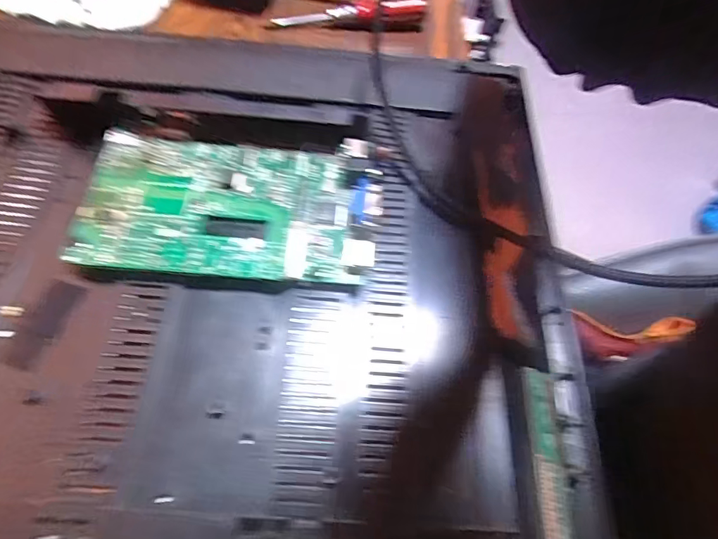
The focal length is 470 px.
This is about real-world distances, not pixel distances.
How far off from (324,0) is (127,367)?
0.364 meters

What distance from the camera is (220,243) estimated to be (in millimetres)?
239

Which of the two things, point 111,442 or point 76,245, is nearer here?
point 111,442

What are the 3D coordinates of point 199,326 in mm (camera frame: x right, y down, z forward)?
(-75, 27, 222)

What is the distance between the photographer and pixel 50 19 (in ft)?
1.260

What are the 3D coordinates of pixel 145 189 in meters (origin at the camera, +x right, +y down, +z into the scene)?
(-0.114, -0.043, 0.252)

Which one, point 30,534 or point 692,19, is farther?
point 692,19

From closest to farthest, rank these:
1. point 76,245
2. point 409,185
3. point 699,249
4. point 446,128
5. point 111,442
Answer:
point 111,442 < point 76,245 < point 409,185 < point 446,128 < point 699,249

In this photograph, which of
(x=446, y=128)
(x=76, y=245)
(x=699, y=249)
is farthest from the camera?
(x=699, y=249)

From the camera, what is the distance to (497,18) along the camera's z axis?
1.451 metres

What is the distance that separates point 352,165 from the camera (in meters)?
0.257

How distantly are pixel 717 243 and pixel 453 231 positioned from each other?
0.382 metres

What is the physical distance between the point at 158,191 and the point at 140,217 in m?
0.018

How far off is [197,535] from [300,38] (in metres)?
0.371

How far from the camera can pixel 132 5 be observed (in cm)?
40.0

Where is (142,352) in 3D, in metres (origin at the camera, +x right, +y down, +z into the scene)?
(-0.099, 0.038, 0.215)

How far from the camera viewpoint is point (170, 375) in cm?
21.1

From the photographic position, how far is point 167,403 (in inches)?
8.08

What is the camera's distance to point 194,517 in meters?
0.178

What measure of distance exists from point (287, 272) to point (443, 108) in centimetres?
15.6

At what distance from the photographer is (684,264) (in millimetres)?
492

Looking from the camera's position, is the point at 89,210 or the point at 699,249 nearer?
the point at 89,210

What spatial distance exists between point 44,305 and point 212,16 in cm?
28.8
